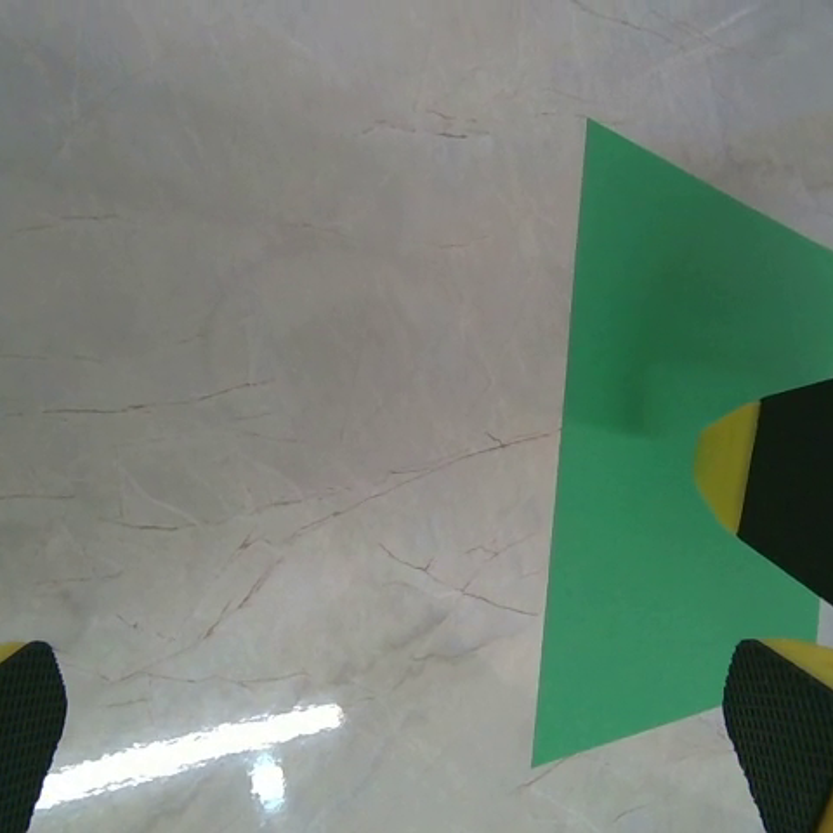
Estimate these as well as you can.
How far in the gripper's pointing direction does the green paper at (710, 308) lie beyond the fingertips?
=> Approximately 16.8 cm.
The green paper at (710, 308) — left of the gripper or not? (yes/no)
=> No.
